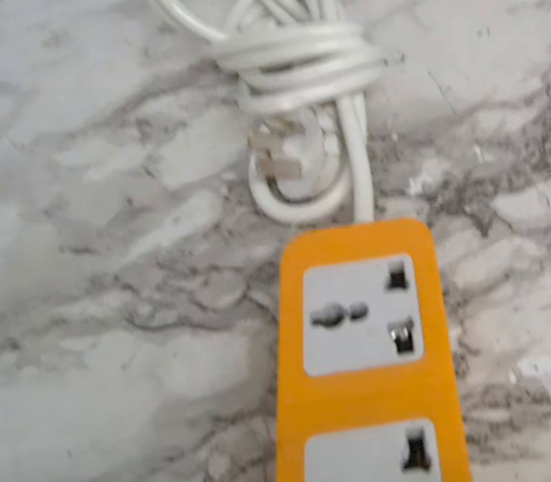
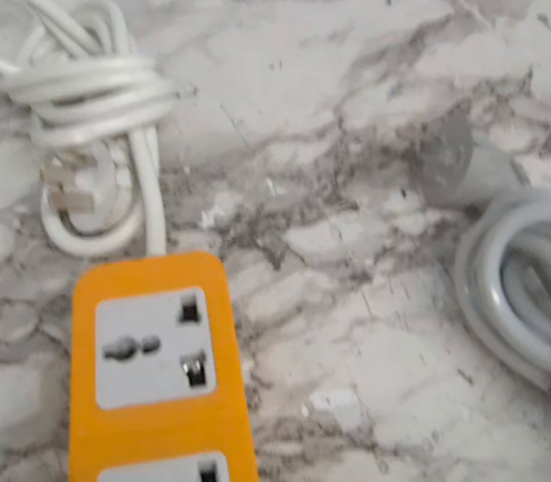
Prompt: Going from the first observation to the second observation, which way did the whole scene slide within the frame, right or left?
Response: left

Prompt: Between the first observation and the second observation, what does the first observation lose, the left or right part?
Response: right

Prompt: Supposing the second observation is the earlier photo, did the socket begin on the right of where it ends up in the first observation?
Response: no

